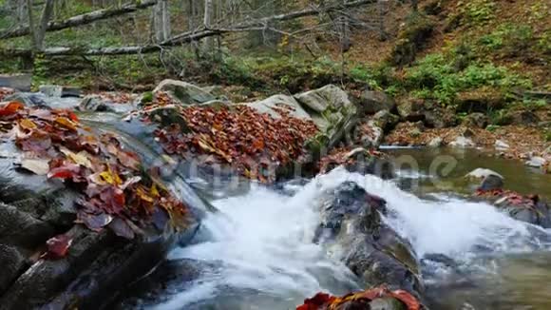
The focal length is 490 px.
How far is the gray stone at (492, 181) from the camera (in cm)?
746.5
